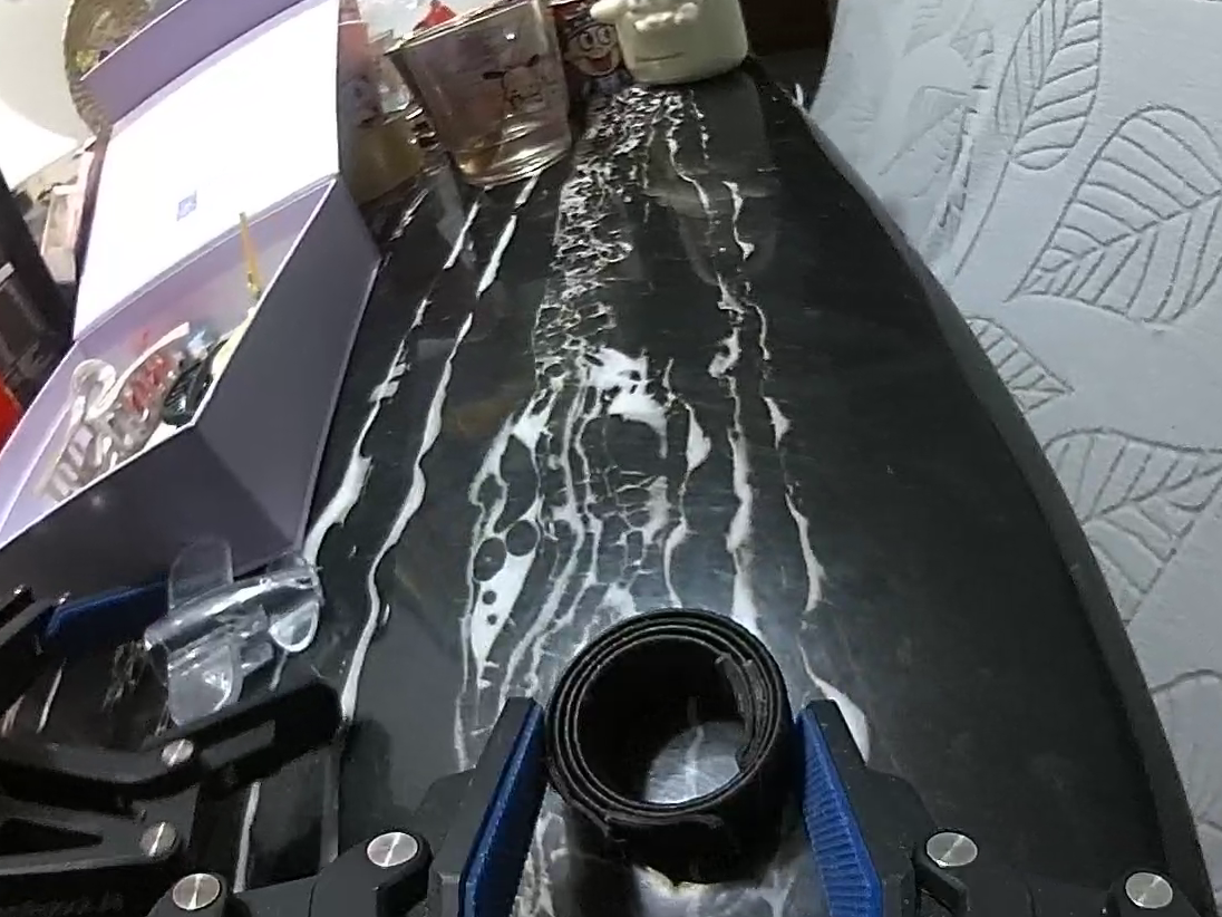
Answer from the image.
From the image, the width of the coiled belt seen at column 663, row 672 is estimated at 4 centimetres.
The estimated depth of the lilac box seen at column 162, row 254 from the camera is 31 centimetres.
